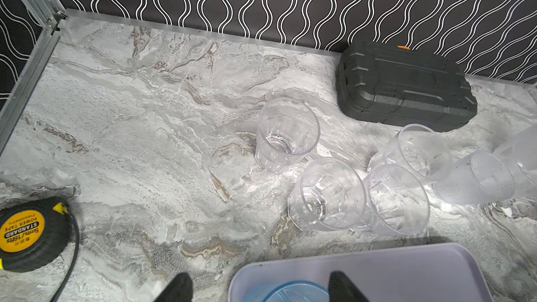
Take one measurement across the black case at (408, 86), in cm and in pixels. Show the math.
Physical size ≈ 25.5 cm
Opposite edges: (336, 76), (473, 96)
Size in the image = √((473 - 336)² + (96 - 76)²) = 138 px
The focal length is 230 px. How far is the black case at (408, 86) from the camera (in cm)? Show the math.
Depth = focal length · physical size / size in the image = 230 · 25.5 / 138 = 42.5 cm
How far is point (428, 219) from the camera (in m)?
0.368
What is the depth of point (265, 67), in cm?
45.2
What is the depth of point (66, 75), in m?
0.362
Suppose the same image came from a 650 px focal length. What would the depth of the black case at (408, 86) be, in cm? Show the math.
Depth = focal length · physical size / size in the image = 650 · 25.5 / 138 = 120.1 cm
